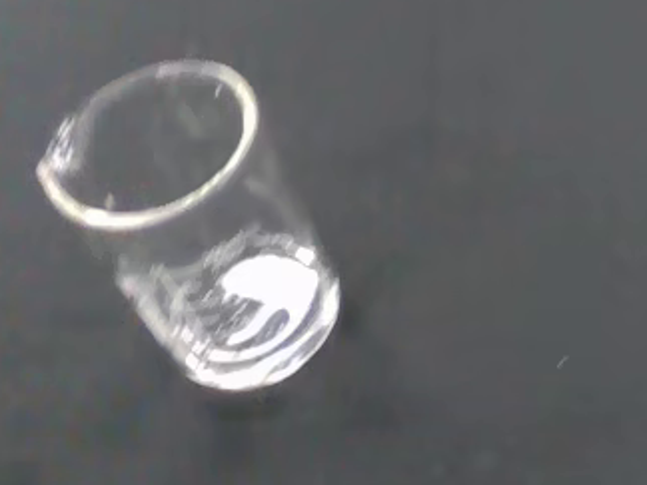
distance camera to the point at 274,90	52.2 cm
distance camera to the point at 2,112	56.6 cm
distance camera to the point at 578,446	37.3 cm
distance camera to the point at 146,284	38.4 cm
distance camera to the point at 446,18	52.0 cm
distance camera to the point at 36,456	43.4 cm
